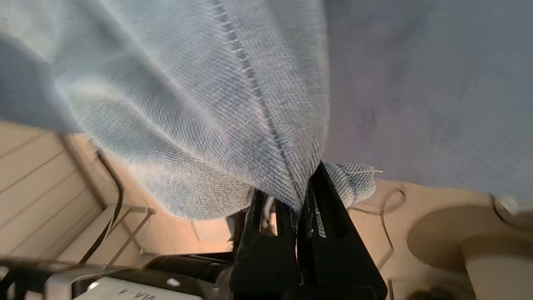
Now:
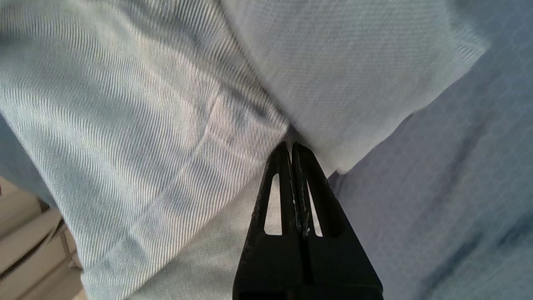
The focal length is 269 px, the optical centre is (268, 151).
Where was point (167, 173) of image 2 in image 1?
out of view
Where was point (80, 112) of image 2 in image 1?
out of view
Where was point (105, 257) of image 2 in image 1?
out of view
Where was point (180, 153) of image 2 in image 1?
out of view
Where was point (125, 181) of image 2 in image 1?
out of view
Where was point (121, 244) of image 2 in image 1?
out of view
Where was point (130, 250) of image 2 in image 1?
out of view
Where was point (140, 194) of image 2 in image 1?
out of view
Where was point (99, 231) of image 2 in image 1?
out of view
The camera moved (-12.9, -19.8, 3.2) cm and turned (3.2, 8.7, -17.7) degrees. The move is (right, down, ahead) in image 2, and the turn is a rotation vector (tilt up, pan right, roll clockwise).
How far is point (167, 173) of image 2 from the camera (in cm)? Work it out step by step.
Match in image 1: out of view, so can't triangulate
Depth by eye: about 13.2 cm
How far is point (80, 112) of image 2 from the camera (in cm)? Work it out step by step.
Match in image 1: out of view, so can't triangulate
Depth by eye: about 13.0 cm
